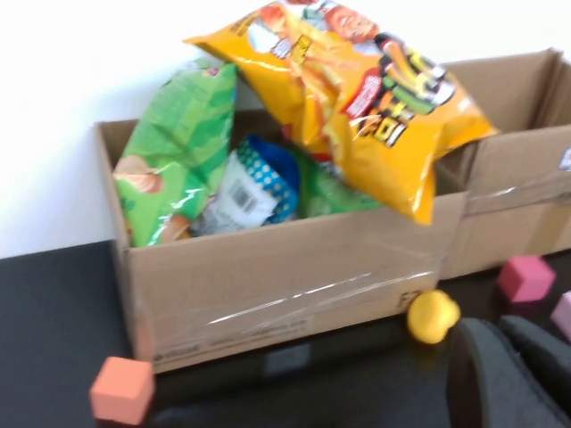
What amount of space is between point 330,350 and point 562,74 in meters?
0.505

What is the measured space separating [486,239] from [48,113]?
48.5cm

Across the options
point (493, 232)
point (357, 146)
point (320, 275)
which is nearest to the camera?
point (357, 146)

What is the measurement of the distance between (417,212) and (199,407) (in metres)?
0.248

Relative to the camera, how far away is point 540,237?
64.0 centimetres

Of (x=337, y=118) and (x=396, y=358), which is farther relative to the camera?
(x=396, y=358)

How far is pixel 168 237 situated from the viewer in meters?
0.462

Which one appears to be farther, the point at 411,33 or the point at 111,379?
the point at 411,33

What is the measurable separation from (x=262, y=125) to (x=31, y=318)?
31.0 centimetres

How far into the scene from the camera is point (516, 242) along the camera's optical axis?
0.634m

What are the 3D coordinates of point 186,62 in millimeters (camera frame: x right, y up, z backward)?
(-98, 163, -554)

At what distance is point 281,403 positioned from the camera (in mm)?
477

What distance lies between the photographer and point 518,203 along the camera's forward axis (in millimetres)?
593

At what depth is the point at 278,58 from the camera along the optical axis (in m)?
0.440

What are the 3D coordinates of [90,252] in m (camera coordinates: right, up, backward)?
(-0.222, -0.037, -0.626)

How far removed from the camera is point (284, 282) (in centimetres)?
47.2

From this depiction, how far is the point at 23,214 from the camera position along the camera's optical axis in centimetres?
58.7

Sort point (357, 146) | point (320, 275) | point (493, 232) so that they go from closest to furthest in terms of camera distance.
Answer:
point (357, 146) < point (320, 275) < point (493, 232)

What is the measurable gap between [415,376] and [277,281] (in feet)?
0.551

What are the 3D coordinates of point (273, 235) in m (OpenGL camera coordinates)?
(-0.007, -0.012, -0.434)

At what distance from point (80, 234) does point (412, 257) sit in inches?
14.76

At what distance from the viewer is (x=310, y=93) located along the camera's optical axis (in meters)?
0.431
